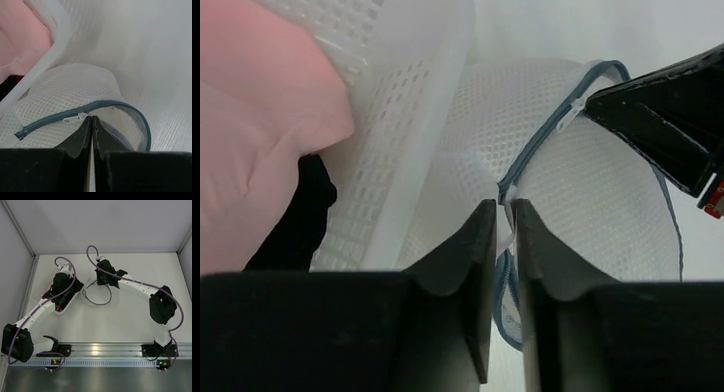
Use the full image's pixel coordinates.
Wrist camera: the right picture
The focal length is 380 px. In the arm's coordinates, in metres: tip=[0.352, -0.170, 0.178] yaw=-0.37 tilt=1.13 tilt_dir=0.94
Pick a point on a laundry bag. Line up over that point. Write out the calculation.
Laundry bag: pixel (595, 189)
Going straight down, the gripper lands at: (451, 216)
Offset right in the image ~ 0.075 m
Offset up in the image ~ 0.015 m
Image right, in the arm's axes = (cos(yaw), sin(yaw)) = (cos(-0.37), sin(-0.37)) = (0.932, -0.362)
Image up, in the arm's axes = (-sin(yaw), cos(yaw)) = (0.362, 0.932)
Move = offset right * image right + offset up * image up = 0.075 * (0.932, -0.362) + 0.015 * (0.362, 0.932) = (0.075, -0.013) m
Goal = tip + move = (0.352, -0.170) + (0.075, -0.013) = (0.427, -0.183) m
Length of the move = sqrt(0.075**2 + (-0.013)**2) = 0.076 m
Lined up to begin with (within 0.02 m)? 0.076 >= 0.02, so no
